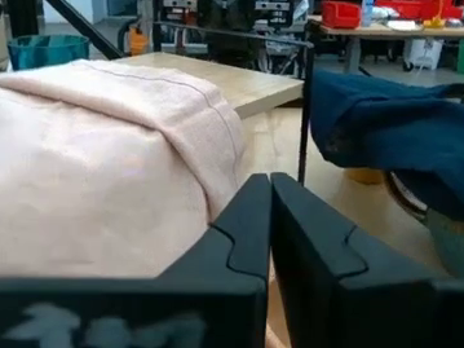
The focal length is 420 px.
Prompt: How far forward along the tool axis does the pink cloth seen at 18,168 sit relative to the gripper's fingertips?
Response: Close to 0.077 metres.

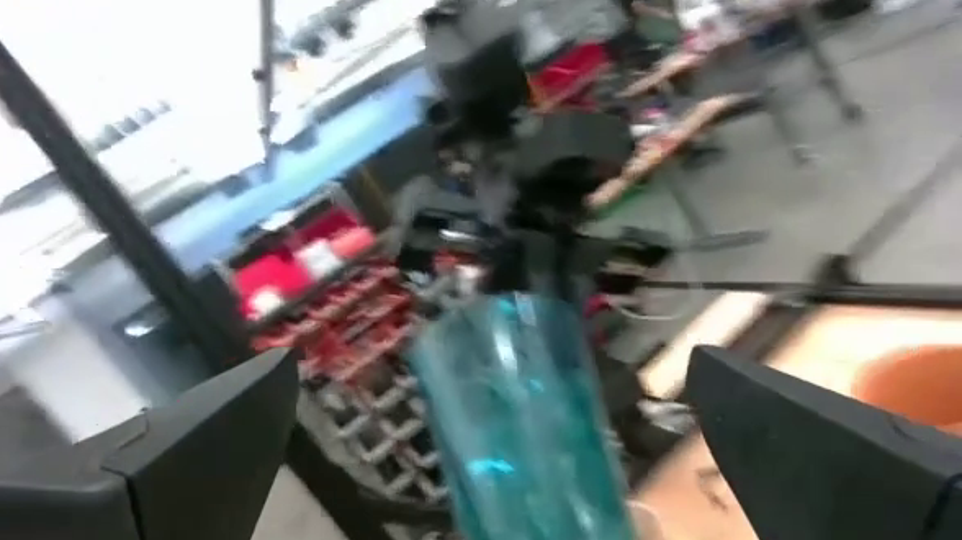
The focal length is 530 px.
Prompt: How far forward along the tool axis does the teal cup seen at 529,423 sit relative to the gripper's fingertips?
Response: Close to 0.092 metres.

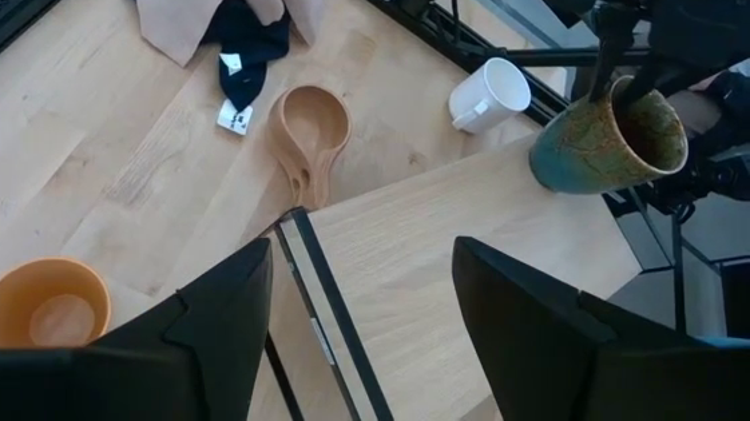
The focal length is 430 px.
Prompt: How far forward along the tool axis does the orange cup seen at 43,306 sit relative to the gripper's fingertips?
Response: Close to 0.212 metres.

